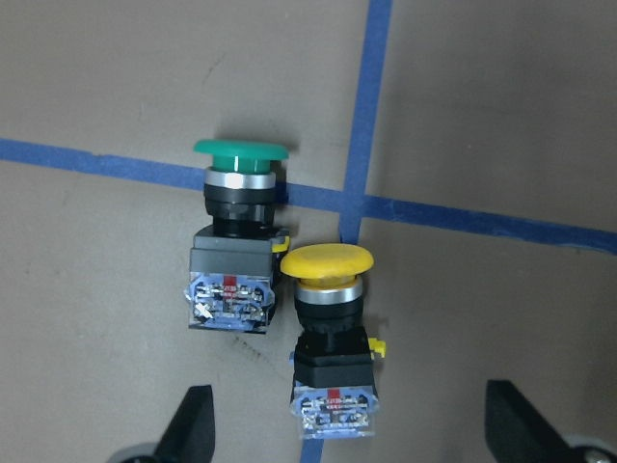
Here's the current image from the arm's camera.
Measured in the wrist cam image, the green button's vertical distance from the end effector's aim line is 8.5 cm up.
Compared with the fingertips, the green button sits off to the side by 4.2 cm left.
Depth-wise, along the approach, the green button lies in front of the fingers by 2.0 cm.
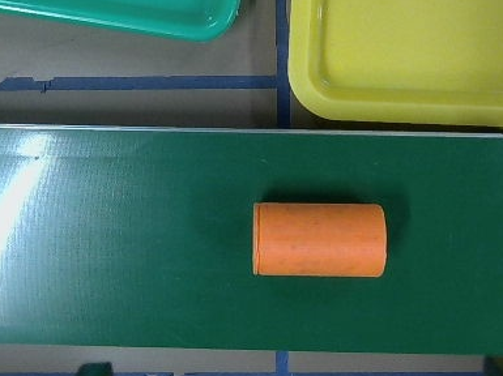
Compared with the fingertips, the orange cylinder sits off to the side by 1.9 cm right.
Depth-wise, along the approach, the orange cylinder lies in front of the fingers by 21.0 cm.
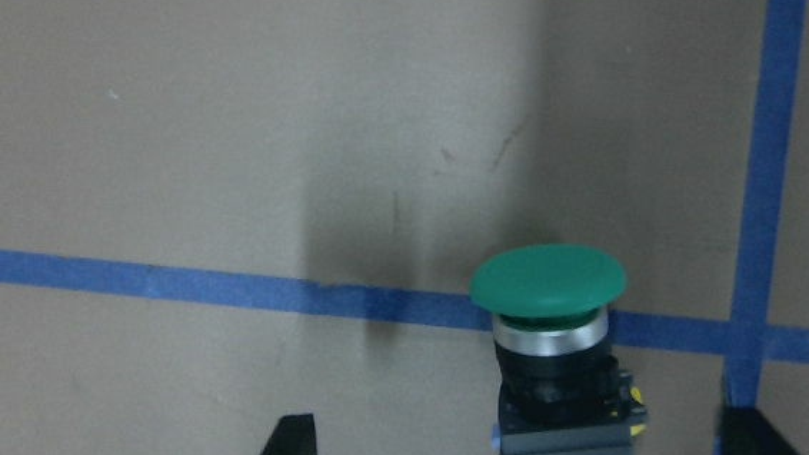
Compared with the fingertips, the green button sits off to the side by 1.2 cm right.
Depth-wise, along the approach, the green button lies in front of the fingers by 0.9 cm.
